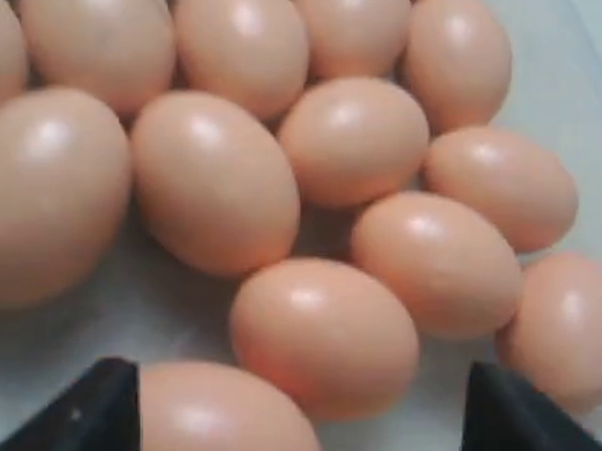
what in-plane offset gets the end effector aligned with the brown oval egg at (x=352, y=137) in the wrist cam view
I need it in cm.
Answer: right 1.4 / up 1.4
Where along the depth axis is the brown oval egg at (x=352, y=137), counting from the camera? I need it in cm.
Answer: 22.8
